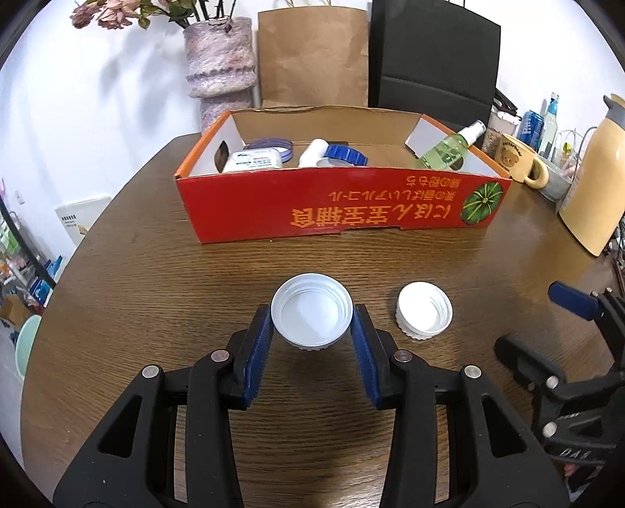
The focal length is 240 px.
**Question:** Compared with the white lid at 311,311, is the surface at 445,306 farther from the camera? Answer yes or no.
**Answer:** yes

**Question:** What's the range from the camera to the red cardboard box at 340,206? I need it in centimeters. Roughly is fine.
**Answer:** 19 centimeters

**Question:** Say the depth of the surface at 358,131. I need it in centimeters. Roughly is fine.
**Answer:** 35 centimeters

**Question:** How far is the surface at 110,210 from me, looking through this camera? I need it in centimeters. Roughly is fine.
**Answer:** 25 centimeters

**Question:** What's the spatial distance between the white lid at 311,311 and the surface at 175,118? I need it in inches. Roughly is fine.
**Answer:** 22 inches

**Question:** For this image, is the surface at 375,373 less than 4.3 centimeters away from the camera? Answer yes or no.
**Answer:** no

